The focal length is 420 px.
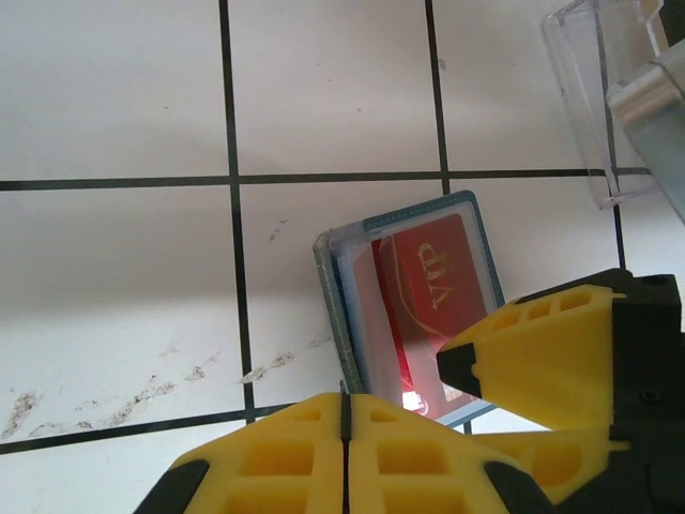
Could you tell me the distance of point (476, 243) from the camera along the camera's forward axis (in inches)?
7.95

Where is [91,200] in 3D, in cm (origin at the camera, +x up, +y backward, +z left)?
(2.4, -17.0, 10.1)

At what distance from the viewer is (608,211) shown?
0.226 meters

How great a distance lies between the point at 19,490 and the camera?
0.520 feet

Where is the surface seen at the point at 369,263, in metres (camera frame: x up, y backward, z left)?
(-0.002, -0.187, -0.013)

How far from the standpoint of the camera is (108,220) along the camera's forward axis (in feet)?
0.562

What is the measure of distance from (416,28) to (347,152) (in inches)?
2.93

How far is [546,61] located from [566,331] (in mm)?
164

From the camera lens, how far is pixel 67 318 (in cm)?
16.6

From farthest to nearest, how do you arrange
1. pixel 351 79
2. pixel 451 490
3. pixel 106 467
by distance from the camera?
pixel 351 79 > pixel 106 467 > pixel 451 490

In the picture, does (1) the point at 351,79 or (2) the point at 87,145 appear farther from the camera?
(1) the point at 351,79

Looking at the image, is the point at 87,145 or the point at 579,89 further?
the point at 579,89

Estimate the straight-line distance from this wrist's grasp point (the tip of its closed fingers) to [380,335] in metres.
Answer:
0.092

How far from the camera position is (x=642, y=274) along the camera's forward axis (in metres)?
0.229

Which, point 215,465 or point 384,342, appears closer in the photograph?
point 215,465

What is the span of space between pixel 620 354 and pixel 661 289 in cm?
2.2

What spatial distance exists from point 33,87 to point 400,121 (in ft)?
0.512

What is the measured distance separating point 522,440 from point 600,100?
211 mm

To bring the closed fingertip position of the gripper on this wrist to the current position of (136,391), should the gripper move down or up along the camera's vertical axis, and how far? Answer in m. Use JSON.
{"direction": "down", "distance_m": 0.019}

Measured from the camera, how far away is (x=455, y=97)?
0.689ft

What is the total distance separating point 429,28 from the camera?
21.0 cm

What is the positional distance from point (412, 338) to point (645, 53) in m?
0.209

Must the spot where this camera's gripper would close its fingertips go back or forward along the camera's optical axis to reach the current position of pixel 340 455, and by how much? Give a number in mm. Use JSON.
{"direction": "back", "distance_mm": 29}

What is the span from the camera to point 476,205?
8.08 inches

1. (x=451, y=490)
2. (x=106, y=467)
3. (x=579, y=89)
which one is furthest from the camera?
(x=579, y=89)

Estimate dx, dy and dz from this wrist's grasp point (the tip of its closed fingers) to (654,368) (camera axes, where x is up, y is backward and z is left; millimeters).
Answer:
(3, -26, -88)

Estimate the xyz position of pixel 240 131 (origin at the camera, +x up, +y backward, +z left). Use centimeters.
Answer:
(5.6, -18.6, 4.4)
